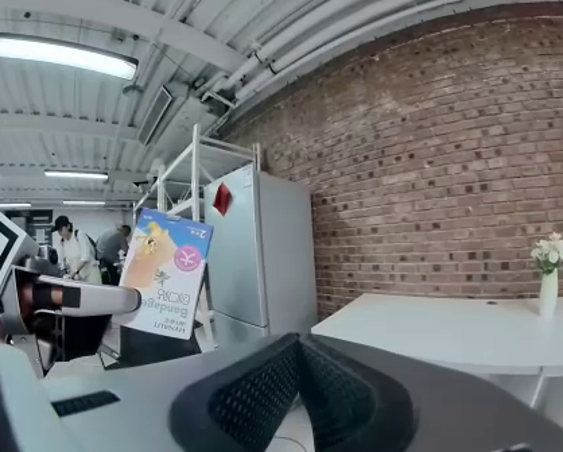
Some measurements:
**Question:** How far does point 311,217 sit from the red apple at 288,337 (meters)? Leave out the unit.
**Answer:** no red apple visible

**Question:** If I'm looking through this camera, how far away is point 371,178 (meters)? Leave out the unit.
**Answer:** 1.22

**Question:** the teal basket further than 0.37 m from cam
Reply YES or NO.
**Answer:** not in this picture

**Question:** Depth to point 204,145, please. Report lengths in meters. Leave out the unit.
**Answer:** 1.57

**Question:** Can the camera see the box right now? Reply YES or NO.
**Answer:** YES

